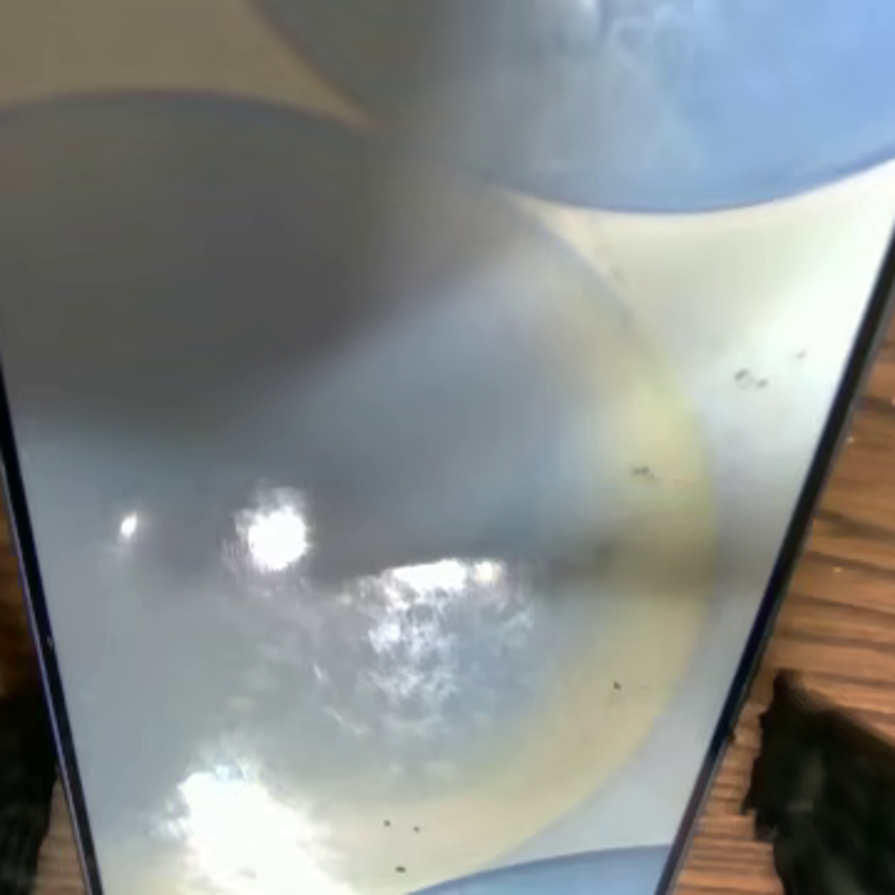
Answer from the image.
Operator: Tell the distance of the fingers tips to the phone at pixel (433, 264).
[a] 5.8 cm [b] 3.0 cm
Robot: a
